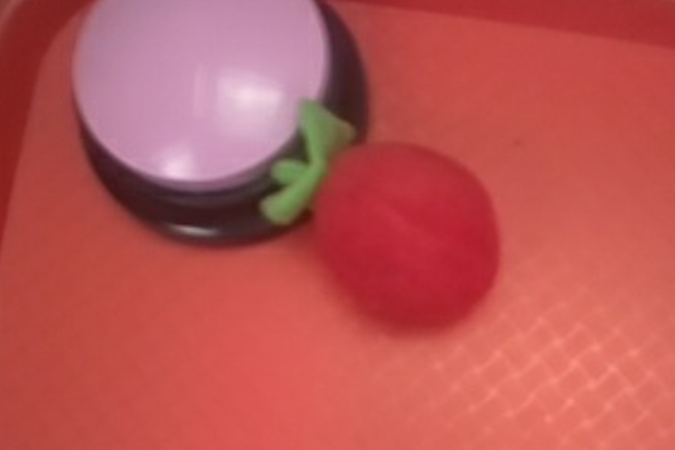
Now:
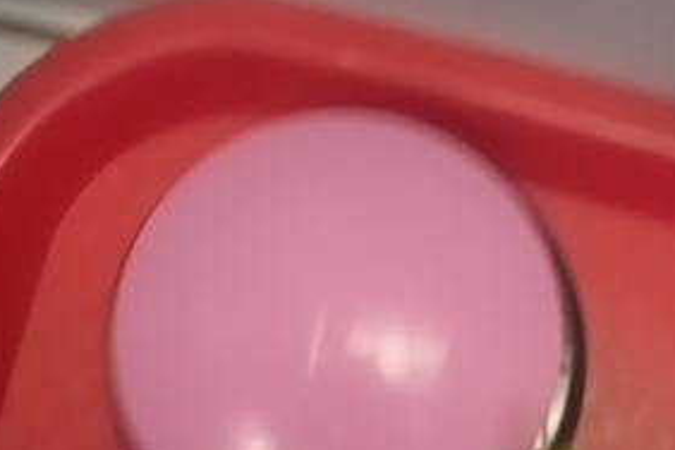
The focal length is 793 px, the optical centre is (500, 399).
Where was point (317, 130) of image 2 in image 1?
out of view
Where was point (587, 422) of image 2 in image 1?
[380, 134]
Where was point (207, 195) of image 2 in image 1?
out of view
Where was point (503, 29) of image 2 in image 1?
out of view
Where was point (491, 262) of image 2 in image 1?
[280, 11]
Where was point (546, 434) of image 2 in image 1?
[320, 100]
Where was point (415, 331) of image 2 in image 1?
[239, 52]
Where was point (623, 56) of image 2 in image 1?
out of view
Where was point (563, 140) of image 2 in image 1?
out of view
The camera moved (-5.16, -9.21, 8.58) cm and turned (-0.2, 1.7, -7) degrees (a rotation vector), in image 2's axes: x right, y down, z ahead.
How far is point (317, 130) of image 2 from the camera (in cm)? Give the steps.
In image 1: out of view, so can't triangulate
Depth by eye: about 12.5 cm
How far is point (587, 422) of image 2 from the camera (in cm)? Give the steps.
In image 1: (380, 134)
Lens distortion: small
Corrected for the turn = (380, 134) rotated by (0.2, -1.7, 7) degrees = (389, 116)
Parallax in y = 116 - 422 = -306 px
Pixels from centre = 116 - 399 = -283 px
Depth = (focal length * move down - pixels from centre * move ahead) / parallax = (793 * (-9.21) - (-283) * 8.58) / (-306) = (-7303.53 - (-2428.14)) / (-306) = -4875.39 / (-306) = 15.9 cm
